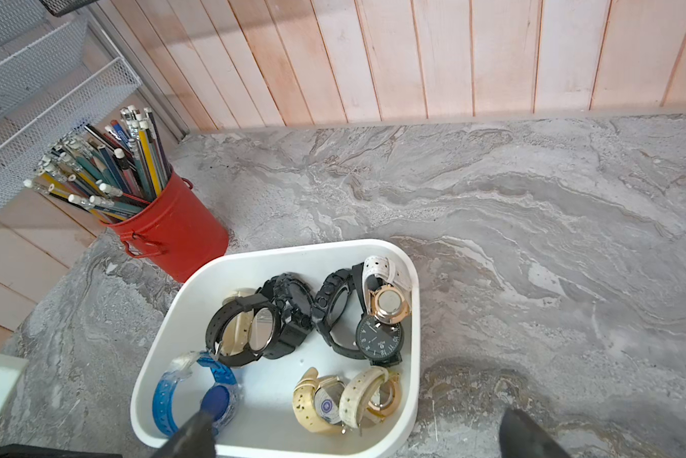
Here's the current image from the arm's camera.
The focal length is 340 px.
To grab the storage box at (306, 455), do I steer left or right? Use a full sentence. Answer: Horizontally, the storage box at (306, 455) is offset from the gripper to the left.
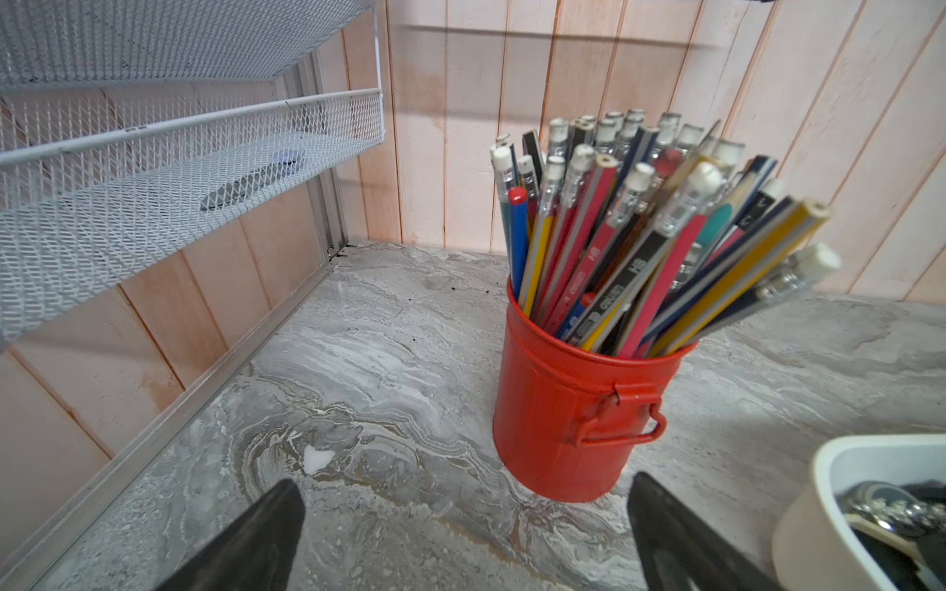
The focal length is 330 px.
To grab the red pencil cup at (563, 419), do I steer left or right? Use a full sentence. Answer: Horizontally, the red pencil cup at (563, 419) is offset from the gripper to the right.
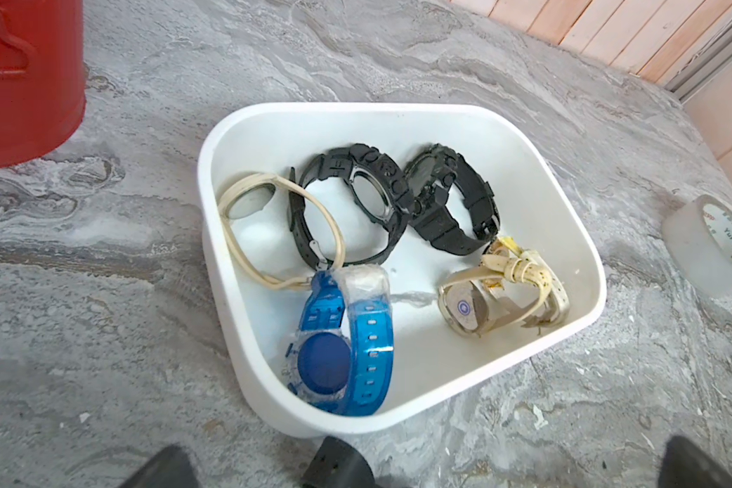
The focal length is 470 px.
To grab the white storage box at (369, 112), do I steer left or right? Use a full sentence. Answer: Horizontally, the white storage box at (369, 112) is offset from the gripper to the left.
